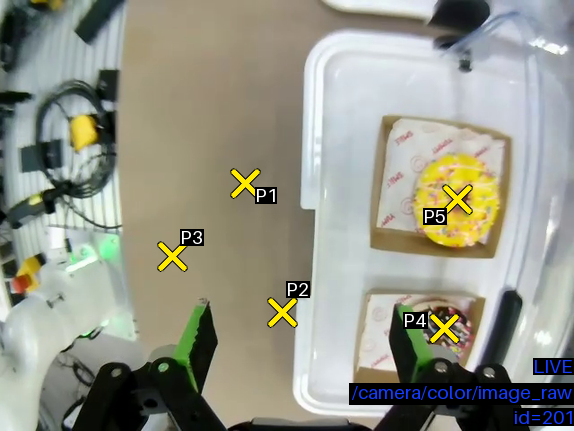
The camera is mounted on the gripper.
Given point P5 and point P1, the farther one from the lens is point P1.
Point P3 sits 0.392m from the camera.
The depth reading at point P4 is 0.319m.
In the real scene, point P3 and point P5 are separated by 0.336m, point to point.
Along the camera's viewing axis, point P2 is 0.388m out.
